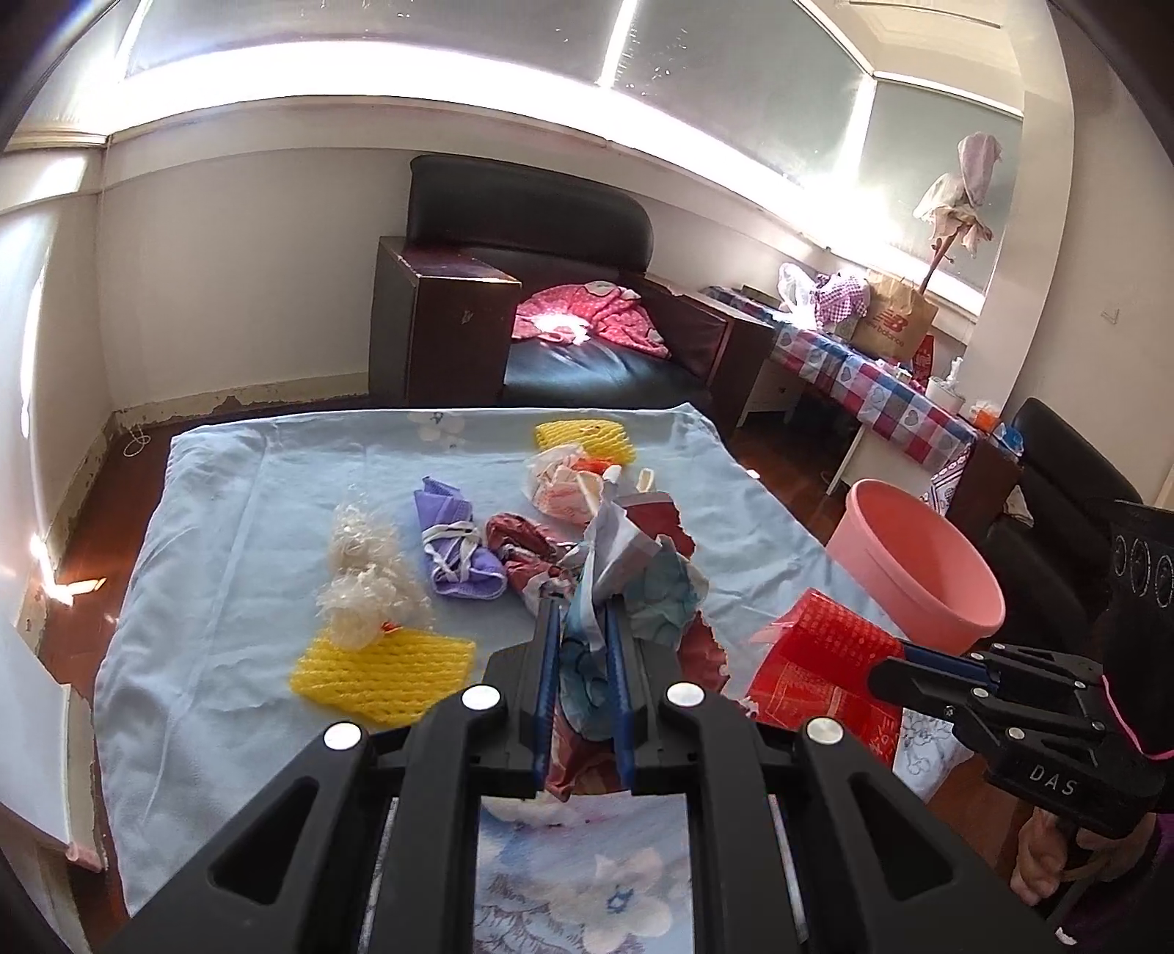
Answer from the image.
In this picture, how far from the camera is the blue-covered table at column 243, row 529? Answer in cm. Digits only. 23.3
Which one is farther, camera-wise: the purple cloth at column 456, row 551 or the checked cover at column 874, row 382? checked cover
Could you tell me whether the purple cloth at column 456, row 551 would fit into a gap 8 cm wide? Yes
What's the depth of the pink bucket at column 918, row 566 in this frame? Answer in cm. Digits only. 44.2
